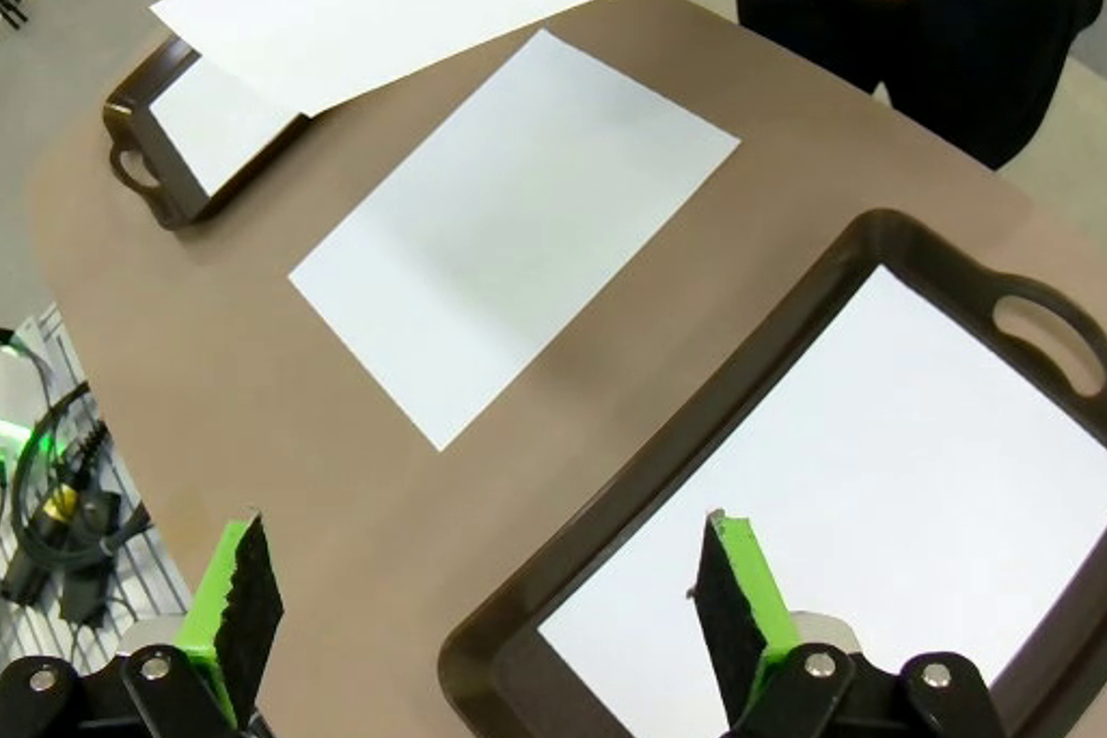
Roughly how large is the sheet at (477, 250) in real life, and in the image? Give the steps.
Actual span ≈ 29.3 cm
Opposite edges: (363, 364), (641, 87)
Span in pixels = √((641 − 363)² + (364 − 87)²) = 392 px
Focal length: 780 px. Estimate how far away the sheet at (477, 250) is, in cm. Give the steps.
Distance from the camera = focal length × actual span / span in pixels = 780 × 29.3 / 392 = 58.3 cm
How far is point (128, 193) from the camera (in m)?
0.750
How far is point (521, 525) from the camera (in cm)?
45.8
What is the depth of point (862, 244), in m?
0.432
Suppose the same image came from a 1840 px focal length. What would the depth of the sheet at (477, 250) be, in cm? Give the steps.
Distance from the camera = focal length × actual span / span in pixels = 1840 × 29.3 / 392 = 137.5 cm
